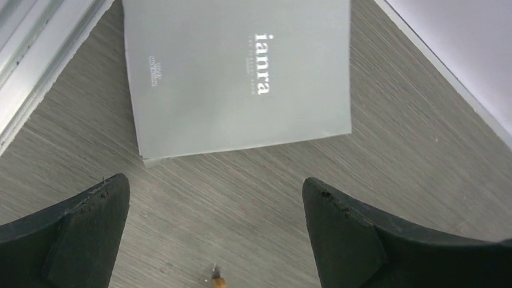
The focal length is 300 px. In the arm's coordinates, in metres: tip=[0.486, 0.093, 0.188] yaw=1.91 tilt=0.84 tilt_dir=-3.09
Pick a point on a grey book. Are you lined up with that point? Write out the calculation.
Grey book: pixel (237, 41)
Going straight down, the gripper lands at: (173, 152)
Offset right in the picture ≈ 0.058 m
Offset up in the picture ≈ 0.101 m
Picture right, in the arm's axes = (cos(yaw), sin(yaw)) = (cos(1.91), sin(1.91)) = (-0.333, 0.943)
Picture up, in the arm's axes = (-sin(yaw), cos(yaw)) = (-0.943, -0.333)
Move = offset right · picture right + offset up · picture up = 0.058 · (-0.333, 0.943) + 0.101 · (-0.943, -0.333) = (-0.115, 0.021) m
Goal = tip + move = (0.486, 0.093) + (-0.115, 0.021) = (0.371, 0.114) m
Distance to move = √((-0.115)² + 0.021²) = 0.117 m
Lined up (within 0.02 m)? 0.117 ≥ 0.02, so no
